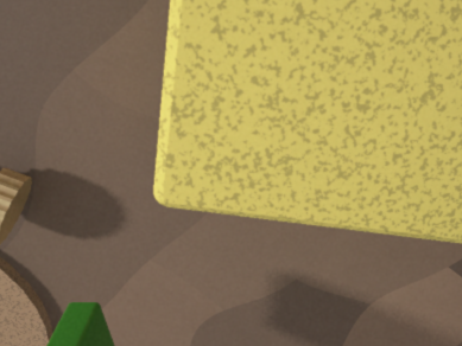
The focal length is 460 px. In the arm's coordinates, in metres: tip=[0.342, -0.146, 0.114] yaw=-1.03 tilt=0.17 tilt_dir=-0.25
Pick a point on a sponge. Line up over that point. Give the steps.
Sponge: pixel (381, 103)
Where the gripper would land: (300, 239)
Gap right in the image ≈ 0.011 m
Gap up in the image ≈ 0.053 m
Image right, in the arm's axes = (cos(yaw), sin(yaw)) = (cos(-1.03), sin(-1.03)) = (0.515, -0.857)
Image up, in the arm's axes = (-sin(yaw), cos(yaw)) = (0.857, 0.515)
Move = gap right × image right + gap up × image up = 0.011 × (0.515, -0.857) + 0.053 × (0.857, 0.515) = (0.051, 0.018) m
New position = tip + move = (0.342, -0.146) + (0.051, 0.018) = (0.393, -0.128) m
Distance to move = √(0.051² + 0.018²) = 0.054 m
Lined up to begin with (within 0.02 m)? 0.054 ≥ 0.02, so no
